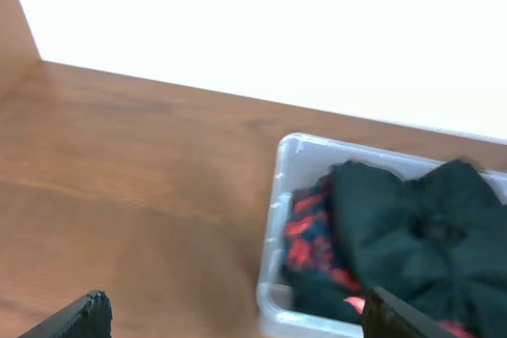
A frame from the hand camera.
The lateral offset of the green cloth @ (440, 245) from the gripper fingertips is 252 millimetres to the right.
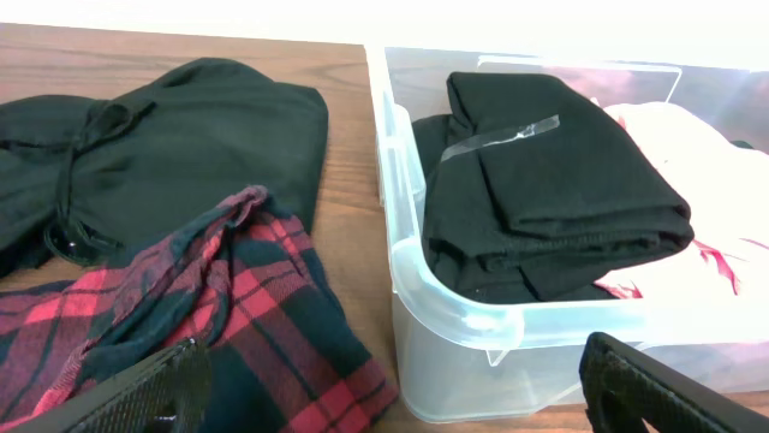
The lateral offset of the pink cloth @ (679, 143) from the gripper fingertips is 220 millimetres to the right.
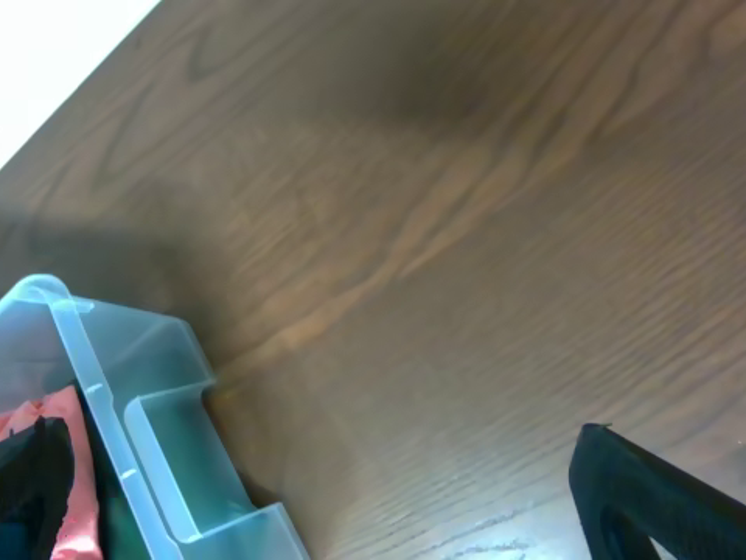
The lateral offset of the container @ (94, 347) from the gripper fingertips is 130 millimetres to the left.
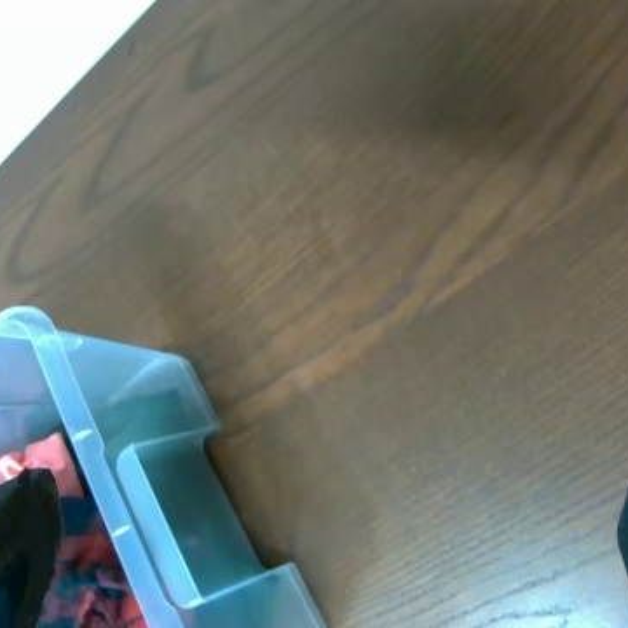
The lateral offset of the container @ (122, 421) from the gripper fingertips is 123 millimetres to the left.
